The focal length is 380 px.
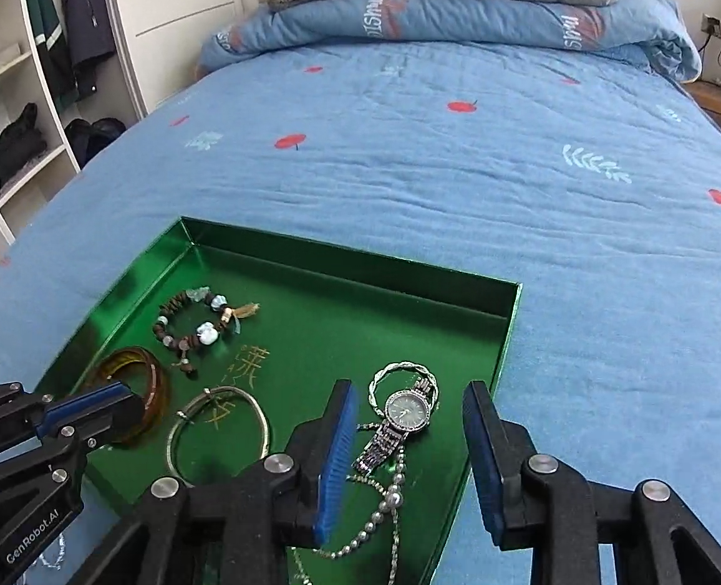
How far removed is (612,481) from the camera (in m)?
0.15

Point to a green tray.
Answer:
(501, 340)

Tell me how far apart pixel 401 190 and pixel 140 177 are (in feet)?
1.39

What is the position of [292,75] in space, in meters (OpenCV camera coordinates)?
(-0.170, -0.493, 0.773)

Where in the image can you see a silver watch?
(406, 412)

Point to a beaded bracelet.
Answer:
(194, 326)

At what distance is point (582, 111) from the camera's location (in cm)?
48.6

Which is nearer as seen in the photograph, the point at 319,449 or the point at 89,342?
the point at 319,449

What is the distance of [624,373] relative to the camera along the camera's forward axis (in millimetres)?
195

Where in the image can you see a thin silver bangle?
(217, 432)

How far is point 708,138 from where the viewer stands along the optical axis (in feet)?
1.42

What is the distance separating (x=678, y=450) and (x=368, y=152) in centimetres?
41.5

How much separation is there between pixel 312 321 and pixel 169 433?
0.12 m

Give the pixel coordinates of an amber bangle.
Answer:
(141, 376)

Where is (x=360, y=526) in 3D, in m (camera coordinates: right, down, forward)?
(-0.003, 0.115, 0.165)

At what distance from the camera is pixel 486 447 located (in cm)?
8.4

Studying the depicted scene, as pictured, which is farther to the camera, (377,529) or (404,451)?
(404,451)

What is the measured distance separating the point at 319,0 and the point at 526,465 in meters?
1.27

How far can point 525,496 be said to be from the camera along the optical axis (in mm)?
68

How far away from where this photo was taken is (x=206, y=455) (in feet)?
0.67

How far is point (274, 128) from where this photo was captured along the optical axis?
21.02 inches

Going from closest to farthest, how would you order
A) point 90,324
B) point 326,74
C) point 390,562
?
1. point 390,562
2. point 90,324
3. point 326,74
